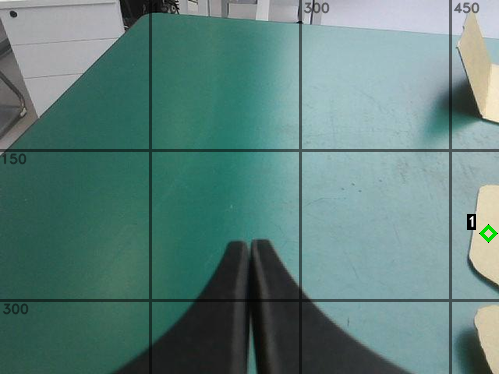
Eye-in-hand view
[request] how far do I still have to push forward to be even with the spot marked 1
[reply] 18.7 cm
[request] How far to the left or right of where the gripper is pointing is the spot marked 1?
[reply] Right 20.6 cm
